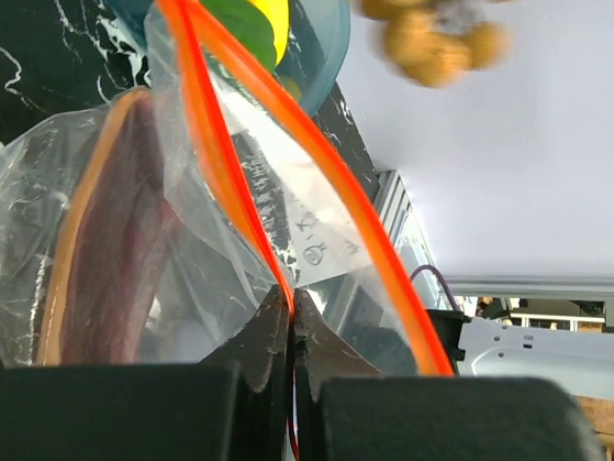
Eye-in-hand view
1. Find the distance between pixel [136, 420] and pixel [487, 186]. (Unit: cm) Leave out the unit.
73.3
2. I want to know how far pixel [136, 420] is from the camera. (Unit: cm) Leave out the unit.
3.1
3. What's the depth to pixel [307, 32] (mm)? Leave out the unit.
518
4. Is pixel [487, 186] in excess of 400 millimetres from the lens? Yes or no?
Yes
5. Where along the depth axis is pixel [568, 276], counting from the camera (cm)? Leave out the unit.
77.6
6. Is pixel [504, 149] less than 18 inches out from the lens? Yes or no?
No
